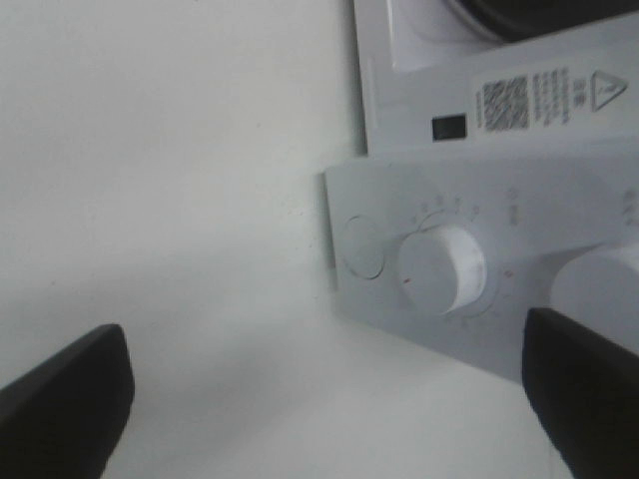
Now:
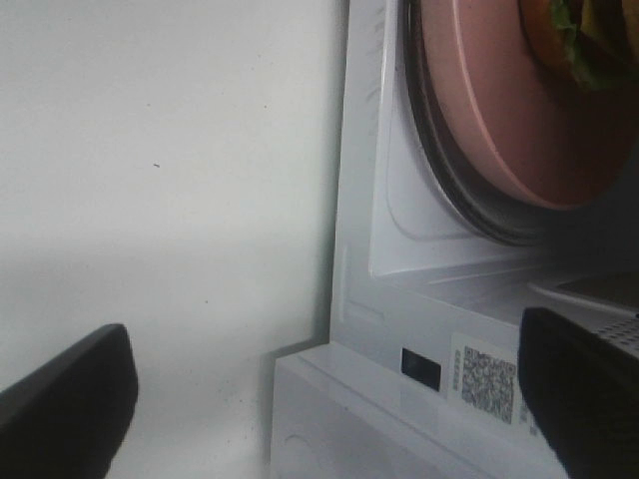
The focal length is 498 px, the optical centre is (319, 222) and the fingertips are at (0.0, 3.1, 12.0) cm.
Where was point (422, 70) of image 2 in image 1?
out of view
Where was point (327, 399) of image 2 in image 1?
[374, 167]
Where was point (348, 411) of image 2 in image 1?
[393, 165]
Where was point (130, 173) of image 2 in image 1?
out of view
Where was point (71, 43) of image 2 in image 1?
out of view
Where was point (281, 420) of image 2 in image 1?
[338, 214]
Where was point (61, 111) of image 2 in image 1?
out of view
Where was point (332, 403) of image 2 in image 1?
[379, 167]
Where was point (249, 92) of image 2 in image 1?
out of view
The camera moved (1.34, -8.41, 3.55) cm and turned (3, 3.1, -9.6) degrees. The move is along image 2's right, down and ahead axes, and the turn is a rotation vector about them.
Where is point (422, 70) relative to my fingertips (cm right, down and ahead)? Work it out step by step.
Match in image 1: out of view, so can't triangulate
Depth ≈ 24.1 cm
Right of the camera = (x - centre x) × depth / focal length = (422 - 319) × 24.1 / 498 = 5.0 cm
Down from the camera = (y - centre y) × depth / focal length = (70 - 222) × 24.1 / 498 = -7.4 cm
Offset = (right, down, depth) - fingertips = (5.0, -7.4, 24.1) - (0.0, 3.1, 12.0) = (5.0, -10.5, 12.1) cm
Between the fingers? no
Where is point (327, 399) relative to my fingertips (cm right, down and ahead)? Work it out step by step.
Match in image 1: (374, 167)
Lens distortion: small
Without the rotation = (374, 167) rotated by (-3, -3.1, 9.6) degrees = (353, 201)
Parallax in y = 201 - 399 = -198 px
Pixels from centre = 201 - 222 = -21 px
Depth = (focal length × move down - pixels from centre × move ahead) / parallax = (498 × (-8.41) - (-21) × 3.55) / (-198) = (-4188.18 - (-74.55)) / (-198) = -4113.63 / (-198) = 20.8 cm
Right of the camera = (x - centre x) × depth / focal length = (327 - 319) × 20.8 / 498 = 0.3 cm
Down from the camera = (y - centre y) × depth / focal length = (399 - 222) × 20.8 / 498 = 7.4 cm
Offset = (right, down, depth) - fingertips = (0.3, 7.4, 20.8) - (0.0, 3.1, 12.0) = (0.3, 4.3, 8.8) cm
Between the fingers? no
